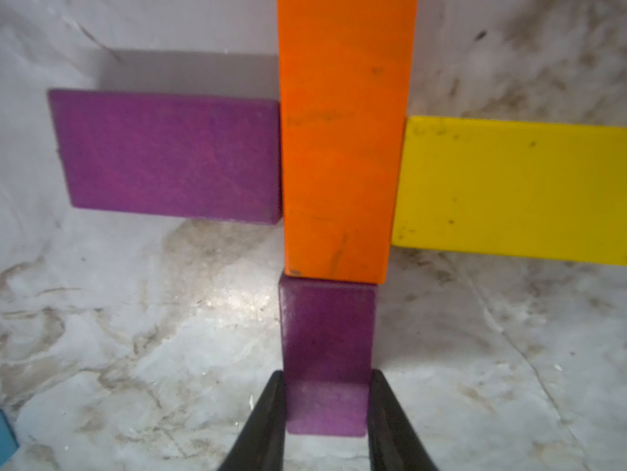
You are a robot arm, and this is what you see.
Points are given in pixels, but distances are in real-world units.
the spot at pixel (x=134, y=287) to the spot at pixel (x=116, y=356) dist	36 mm
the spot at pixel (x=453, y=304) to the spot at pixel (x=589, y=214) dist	42 mm
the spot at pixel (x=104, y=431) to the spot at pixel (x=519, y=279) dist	192 mm
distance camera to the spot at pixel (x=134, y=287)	103 mm
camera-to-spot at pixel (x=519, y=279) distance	81 mm
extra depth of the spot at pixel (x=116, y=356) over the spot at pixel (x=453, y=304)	30 mm
